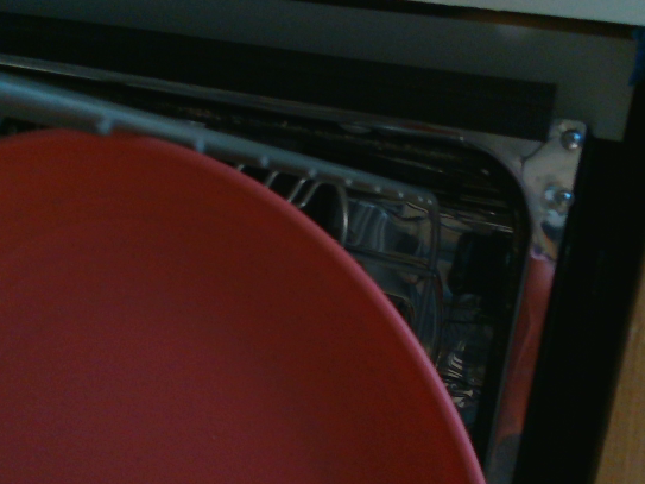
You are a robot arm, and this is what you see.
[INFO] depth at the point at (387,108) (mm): 344
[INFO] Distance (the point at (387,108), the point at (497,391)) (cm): 14
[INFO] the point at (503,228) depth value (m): 0.35
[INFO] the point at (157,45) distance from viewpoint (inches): 15
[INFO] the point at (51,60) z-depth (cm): 39
